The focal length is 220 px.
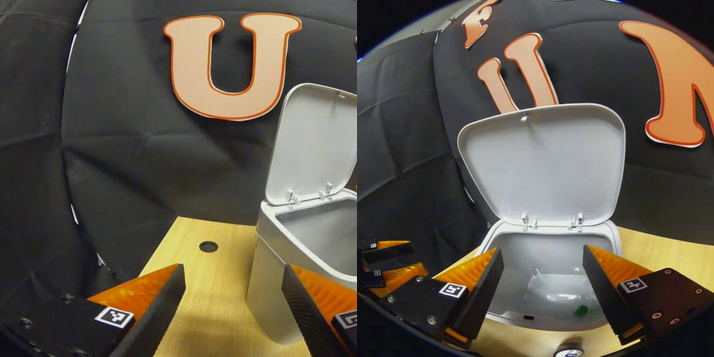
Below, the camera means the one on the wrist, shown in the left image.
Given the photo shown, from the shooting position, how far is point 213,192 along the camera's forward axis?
636 millimetres

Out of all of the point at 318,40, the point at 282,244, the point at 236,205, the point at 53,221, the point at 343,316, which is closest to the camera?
the point at 343,316

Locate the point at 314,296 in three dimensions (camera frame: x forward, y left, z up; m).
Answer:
(0.082, -0.069, -0.077)

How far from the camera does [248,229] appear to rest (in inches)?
26.76

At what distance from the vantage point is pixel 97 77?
48.0 centimetres

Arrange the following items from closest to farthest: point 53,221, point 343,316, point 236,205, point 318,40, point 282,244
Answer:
1. point 343,316
2. point 282,244
3. point 318,40
4. point 53,221
5. point 236,205

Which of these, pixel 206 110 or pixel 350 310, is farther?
pixel 206 110

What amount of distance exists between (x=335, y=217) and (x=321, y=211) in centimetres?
6.0

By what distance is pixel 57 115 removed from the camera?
19.71 inches

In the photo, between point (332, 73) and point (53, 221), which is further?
point (53, 221)

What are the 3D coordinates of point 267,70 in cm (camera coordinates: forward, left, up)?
(37.8, -17.9, 27.1)

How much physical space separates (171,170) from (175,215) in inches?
8.51

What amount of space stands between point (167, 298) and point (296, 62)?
518 mm

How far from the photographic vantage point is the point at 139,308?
3.58 inches

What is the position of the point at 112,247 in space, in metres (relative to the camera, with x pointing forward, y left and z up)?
(0.753, 0.267, -0.293)

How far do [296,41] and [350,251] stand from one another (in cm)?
54.5

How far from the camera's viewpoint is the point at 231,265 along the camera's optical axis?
528 mm

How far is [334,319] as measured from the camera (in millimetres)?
54

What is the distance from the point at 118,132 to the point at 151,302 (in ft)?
1.717

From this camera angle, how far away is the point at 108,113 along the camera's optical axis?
0.526 m

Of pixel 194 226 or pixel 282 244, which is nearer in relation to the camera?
pixel 282 244

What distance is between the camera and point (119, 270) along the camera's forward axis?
2.700ft

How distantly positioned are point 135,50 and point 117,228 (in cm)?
62.2
